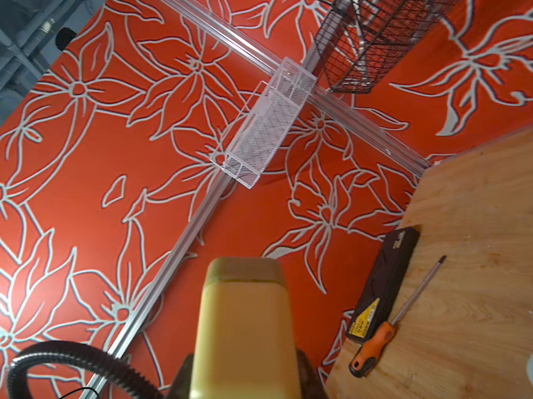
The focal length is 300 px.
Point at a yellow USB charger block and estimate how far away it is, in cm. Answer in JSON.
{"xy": [244, 396], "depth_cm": 6.5}
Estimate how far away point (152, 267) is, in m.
0.713
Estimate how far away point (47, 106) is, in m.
0.738
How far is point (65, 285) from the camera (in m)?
0.682
